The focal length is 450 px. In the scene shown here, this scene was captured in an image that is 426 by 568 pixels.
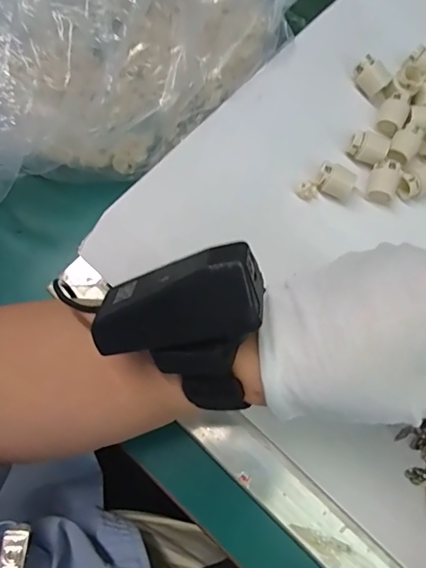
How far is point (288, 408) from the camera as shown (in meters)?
0.19

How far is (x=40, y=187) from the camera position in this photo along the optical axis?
33.2cm

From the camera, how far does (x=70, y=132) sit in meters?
0.31

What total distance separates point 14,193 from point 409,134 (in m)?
0.29

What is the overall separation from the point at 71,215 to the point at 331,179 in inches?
8.00

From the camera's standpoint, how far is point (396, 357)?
0.17 metres

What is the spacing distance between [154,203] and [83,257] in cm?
6.2

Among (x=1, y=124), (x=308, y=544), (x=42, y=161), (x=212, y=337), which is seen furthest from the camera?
(x=42, y=161)

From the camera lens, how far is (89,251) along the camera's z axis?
1.026 feet

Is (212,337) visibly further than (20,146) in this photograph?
No

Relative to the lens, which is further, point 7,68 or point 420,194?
point 420,194

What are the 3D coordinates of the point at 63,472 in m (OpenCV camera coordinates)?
(-0.143, 0.180, 0.431)

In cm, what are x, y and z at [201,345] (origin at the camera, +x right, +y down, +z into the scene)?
(-0.4, 2.4, 17.7)

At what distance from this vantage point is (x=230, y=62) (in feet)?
1.12

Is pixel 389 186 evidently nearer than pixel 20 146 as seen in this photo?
No

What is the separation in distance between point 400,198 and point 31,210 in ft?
0.90

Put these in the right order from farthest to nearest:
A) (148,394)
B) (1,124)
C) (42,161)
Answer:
1. (42,161)
2. (1,124)
3. (148,394)

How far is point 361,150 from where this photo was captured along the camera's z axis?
33.1 centimetres

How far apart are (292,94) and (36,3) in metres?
0.18

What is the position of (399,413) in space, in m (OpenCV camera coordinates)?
(0.076, 0.052, 0.182)

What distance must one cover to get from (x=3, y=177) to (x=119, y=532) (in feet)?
0.83

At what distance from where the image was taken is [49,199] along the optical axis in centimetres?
34.4

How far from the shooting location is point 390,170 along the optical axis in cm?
32.4
